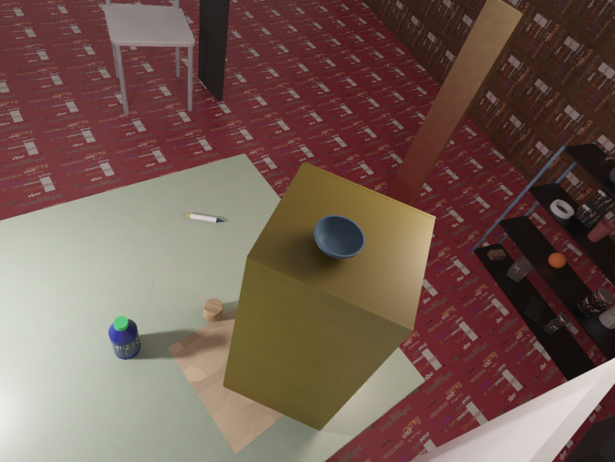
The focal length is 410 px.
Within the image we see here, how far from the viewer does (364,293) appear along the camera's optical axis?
609 mm

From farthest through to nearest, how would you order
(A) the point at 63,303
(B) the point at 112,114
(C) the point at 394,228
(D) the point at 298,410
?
(B) the point at 112,114, (A) the point at 63,303, (D) the point at 298,410, (C) the point at 394,228

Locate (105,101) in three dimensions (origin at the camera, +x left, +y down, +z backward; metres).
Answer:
(1.234, -0.794, -2.542)

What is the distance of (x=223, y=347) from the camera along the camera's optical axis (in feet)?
3.54

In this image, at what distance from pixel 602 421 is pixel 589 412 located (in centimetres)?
159.7

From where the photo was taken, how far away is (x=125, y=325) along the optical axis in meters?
0.92

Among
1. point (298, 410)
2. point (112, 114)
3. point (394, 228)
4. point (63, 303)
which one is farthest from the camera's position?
point (112, 114)

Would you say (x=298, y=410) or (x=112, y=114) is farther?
(x=112, y=114)

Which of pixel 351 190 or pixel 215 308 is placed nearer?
pixel 351 190

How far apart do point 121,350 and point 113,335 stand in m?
0.05

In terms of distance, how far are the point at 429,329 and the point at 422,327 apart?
0.04 meters

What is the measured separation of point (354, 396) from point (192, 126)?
79.77 inches

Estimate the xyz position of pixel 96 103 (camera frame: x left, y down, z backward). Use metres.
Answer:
(1.275, -0.770, -2.511)

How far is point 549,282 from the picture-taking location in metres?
2.02

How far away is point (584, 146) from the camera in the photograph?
6.188 ft

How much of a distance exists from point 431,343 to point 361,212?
1.47 metres

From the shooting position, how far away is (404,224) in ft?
2.36

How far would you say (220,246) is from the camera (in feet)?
4.19

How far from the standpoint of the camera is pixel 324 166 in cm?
260.9

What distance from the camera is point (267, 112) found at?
9.284 feet

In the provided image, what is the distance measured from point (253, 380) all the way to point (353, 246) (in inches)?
17.79

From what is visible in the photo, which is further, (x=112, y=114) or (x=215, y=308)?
(x=112, y=114)

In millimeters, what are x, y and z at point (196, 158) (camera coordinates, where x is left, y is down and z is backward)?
(645, -422, -2406)
